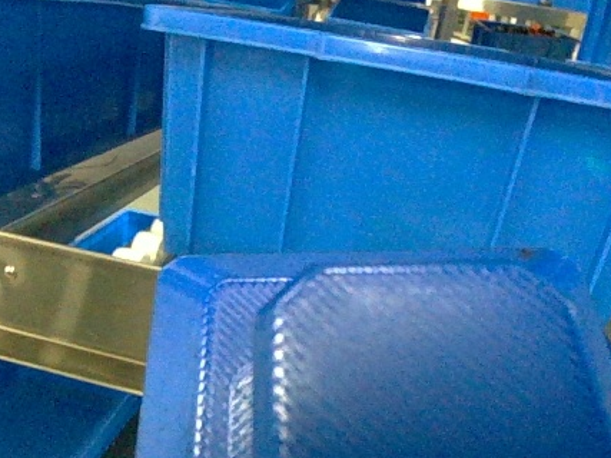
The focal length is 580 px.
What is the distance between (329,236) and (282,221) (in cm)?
3.3

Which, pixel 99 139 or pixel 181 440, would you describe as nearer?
pixel 181 440

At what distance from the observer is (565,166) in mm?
351

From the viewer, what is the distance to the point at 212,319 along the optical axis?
3.23 inches

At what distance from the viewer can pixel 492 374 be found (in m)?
0.074

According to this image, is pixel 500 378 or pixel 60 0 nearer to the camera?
pixel 500 378

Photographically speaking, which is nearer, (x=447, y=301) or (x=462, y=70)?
(x=447, y=301)

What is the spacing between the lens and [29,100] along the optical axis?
18.14 inches

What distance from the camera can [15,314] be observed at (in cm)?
36.6

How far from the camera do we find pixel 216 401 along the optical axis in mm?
75

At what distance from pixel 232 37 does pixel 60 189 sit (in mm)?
234

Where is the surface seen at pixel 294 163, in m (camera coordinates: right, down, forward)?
(-0.008, -0.042, 0.374)

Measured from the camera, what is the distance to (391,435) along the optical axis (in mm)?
70

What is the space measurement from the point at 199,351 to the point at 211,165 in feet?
1.039

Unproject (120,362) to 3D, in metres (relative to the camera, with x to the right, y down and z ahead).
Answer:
(-0.118, 0.086, 0.365)

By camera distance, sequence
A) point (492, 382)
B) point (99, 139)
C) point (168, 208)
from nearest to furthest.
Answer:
point (492, 382), point (168, 208), point (99, 139)

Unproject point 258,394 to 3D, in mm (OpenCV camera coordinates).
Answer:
(-6, 21, 73)

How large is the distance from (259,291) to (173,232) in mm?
332

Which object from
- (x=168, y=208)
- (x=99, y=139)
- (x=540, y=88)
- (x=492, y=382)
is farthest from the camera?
(x=99, y=139)

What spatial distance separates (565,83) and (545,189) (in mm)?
68

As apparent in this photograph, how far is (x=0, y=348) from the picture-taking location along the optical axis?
371 millimetres

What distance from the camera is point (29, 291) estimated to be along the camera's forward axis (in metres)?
0.357
